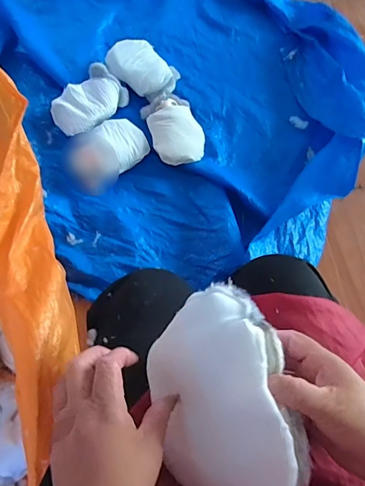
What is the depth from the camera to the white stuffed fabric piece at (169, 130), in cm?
92.8
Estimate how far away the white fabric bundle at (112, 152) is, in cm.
90.1
